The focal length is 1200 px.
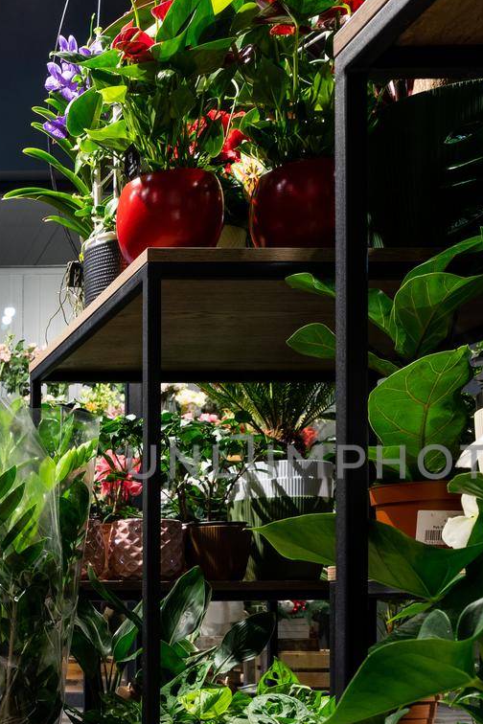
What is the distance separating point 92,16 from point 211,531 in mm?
3470

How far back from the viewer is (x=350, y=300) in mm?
1207

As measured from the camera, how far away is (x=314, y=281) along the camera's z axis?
1516mm

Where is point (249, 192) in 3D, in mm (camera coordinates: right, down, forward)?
(15, -274, 1983)

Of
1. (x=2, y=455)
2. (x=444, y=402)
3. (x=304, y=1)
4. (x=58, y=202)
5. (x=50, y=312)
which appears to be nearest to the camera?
(x=444, y=402)

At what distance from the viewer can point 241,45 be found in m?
1.88

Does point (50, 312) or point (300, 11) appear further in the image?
point (50, 312)

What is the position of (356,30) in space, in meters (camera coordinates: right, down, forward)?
(0.11, -0.32, 1.18)

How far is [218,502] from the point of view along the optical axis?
262 cm

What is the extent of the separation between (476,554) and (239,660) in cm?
123

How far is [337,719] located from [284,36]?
4.42ft

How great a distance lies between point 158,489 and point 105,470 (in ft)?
3.17

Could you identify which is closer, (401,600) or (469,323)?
(401,600)

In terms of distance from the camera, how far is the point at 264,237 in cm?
186

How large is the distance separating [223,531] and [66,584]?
34 centimetres

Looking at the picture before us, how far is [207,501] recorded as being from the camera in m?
2.62

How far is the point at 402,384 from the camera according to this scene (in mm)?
1157

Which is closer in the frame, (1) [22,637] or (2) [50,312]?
(1) [22,637]

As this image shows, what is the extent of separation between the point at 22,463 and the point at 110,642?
0.55 m

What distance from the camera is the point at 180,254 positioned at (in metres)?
1.79

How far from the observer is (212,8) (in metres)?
1.83

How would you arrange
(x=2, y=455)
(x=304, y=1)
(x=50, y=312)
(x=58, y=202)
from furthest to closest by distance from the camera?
1. (x=50, y=312)
2. (x=58, y=202)
3. (x=2, y=455)
4. (x=304, y=1)

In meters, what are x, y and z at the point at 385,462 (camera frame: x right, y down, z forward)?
(0.17, 0.12, 1.39)
